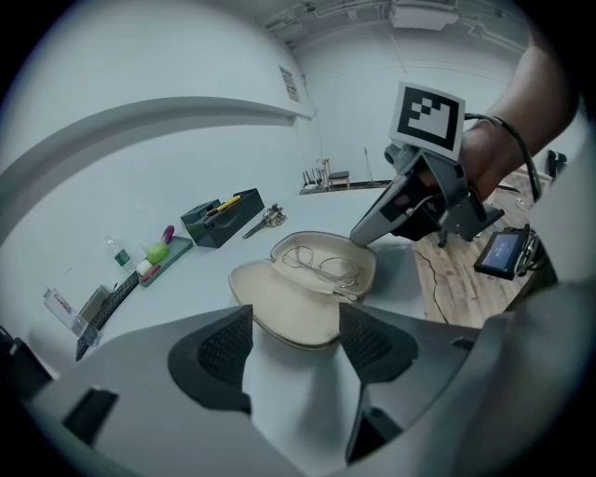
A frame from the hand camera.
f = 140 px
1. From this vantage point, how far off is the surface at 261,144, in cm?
123.8 cm from the camera.
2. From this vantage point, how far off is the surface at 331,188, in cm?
252.7 cm from the camera.
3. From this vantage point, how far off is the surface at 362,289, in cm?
15.2 cm from the camera.
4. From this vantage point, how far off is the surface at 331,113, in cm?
191.6 cm from the camera.
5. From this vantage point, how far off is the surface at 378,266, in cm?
17.9 cm from the camera.
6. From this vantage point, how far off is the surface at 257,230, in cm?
36.8 cm from the camera.
